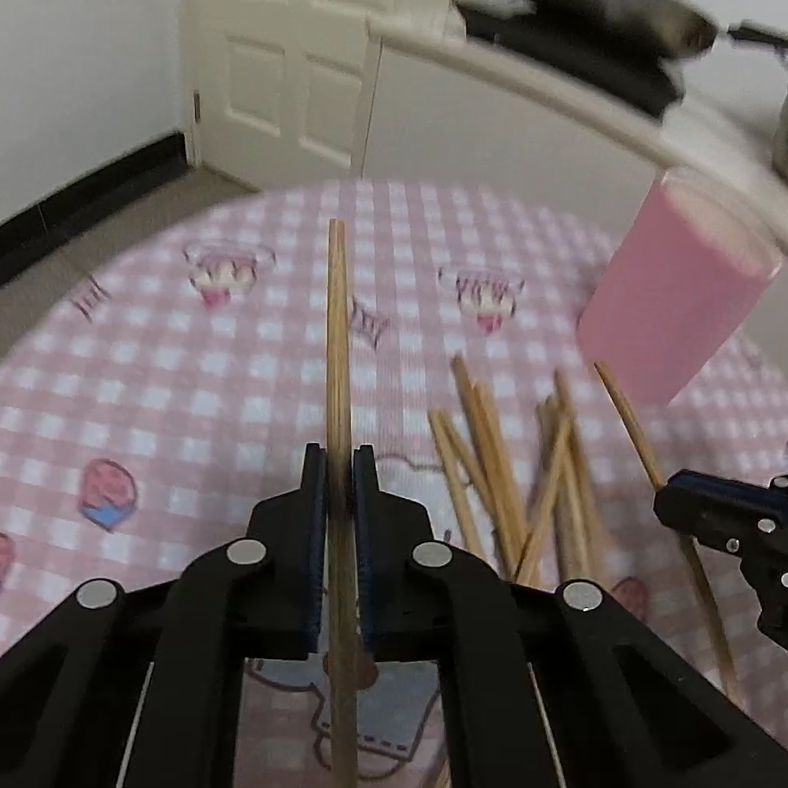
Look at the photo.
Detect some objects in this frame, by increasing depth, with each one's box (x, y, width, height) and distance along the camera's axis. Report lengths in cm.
- pink cup: [577, 168, 206, 237], 17.8 cm
- black induction cooktop: [455, 0, 229, 119], 39.9 cm

